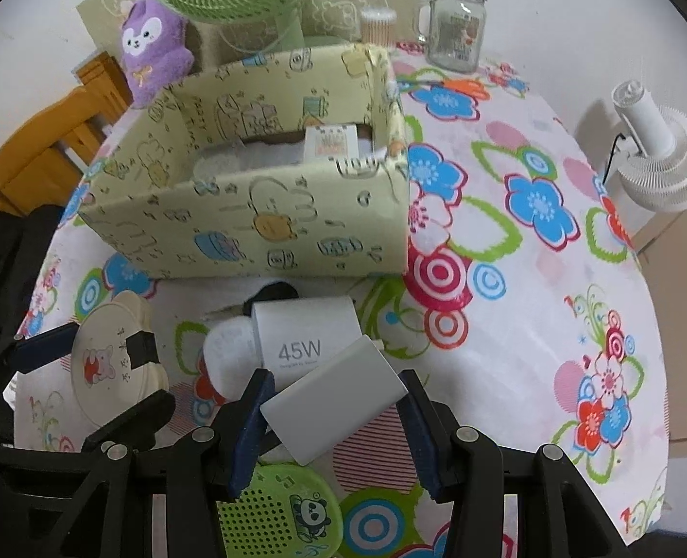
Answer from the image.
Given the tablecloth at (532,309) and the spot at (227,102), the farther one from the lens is the spot at (227,102).
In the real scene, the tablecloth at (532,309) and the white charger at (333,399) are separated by 6.6 inches, point to point.
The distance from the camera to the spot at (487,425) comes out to 6.0 inches.
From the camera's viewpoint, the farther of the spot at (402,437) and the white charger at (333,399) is the spot at (402,437).
